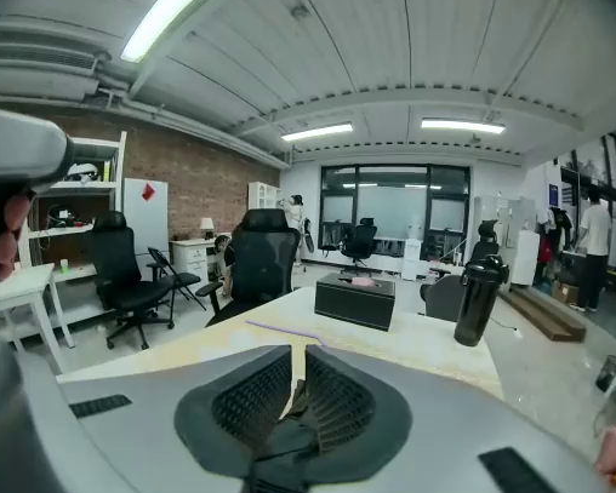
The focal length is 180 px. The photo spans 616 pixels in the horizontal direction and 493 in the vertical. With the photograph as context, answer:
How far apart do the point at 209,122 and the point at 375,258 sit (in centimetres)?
446.8

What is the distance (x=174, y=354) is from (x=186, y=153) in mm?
3410

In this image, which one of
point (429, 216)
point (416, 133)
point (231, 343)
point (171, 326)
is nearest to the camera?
point (231, 343)

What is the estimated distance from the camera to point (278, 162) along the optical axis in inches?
168.34

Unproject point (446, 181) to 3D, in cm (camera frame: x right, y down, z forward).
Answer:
(312.9, -149.7, 352.9)

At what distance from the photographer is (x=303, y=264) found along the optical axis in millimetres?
4679

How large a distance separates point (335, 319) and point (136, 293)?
1743 millimetres

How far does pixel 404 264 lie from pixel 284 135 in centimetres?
343.2

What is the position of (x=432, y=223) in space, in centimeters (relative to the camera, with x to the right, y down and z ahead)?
(281.5, -54.3, 375.5)

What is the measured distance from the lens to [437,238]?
372.2 cm

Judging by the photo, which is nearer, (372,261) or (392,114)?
(392,114)

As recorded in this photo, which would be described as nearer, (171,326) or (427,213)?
(171,326)

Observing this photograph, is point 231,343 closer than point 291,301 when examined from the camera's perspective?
Yes

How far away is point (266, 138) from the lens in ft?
12.151

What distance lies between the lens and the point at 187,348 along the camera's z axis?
0.970 ft

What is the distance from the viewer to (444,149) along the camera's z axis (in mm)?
3238

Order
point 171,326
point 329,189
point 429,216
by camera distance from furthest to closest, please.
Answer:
point 329,189 → point 429,216 → point 171,326

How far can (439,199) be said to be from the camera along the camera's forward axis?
3.641 metres

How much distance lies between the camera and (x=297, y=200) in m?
4.169

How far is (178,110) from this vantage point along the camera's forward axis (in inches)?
89.55

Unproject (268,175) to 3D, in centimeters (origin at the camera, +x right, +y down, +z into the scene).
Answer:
(-99.9, -185.5, 452.1)

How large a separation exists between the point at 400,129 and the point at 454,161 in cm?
151.9

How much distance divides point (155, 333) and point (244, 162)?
3.637 meters
